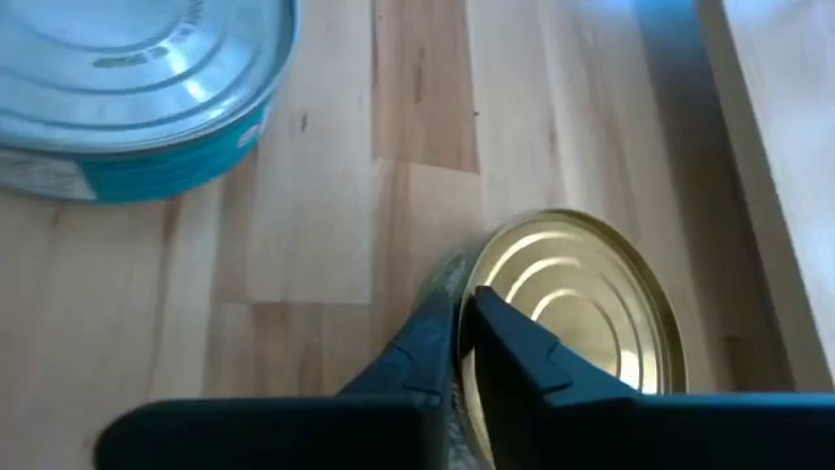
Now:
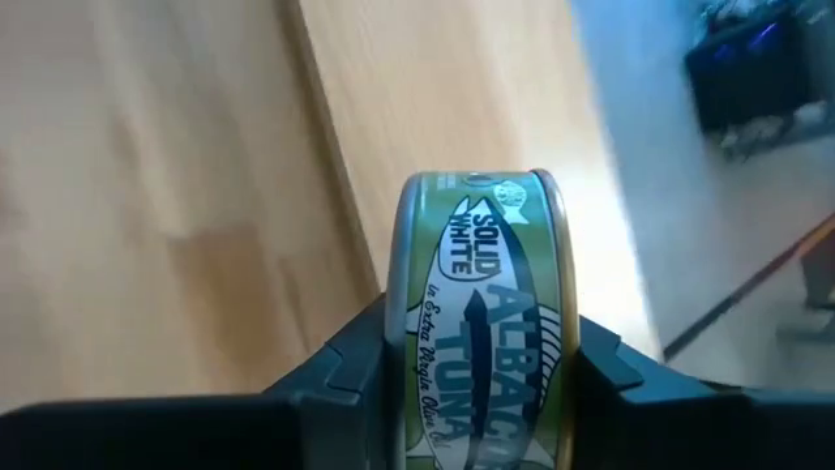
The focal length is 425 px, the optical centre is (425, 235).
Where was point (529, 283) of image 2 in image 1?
moved
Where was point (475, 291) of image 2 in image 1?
out of view
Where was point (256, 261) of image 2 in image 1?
[677, 229]
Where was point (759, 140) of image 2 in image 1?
out of view
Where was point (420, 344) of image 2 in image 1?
moved
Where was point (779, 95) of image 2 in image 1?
out of view
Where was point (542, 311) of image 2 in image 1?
moved
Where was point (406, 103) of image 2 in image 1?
out of view
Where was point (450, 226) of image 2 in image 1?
out of view
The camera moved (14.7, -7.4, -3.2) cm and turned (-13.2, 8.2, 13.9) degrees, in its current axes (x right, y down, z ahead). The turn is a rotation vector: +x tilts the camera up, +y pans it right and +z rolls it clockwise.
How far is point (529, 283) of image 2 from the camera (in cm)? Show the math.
Match in image 1: it moved, so can't triangulate
Depth by eye ≈ 7.4 cm
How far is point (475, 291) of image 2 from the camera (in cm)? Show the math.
Match in image 1: out of view, so can't triangulate
Depth by eye ≈ 7.3 cm
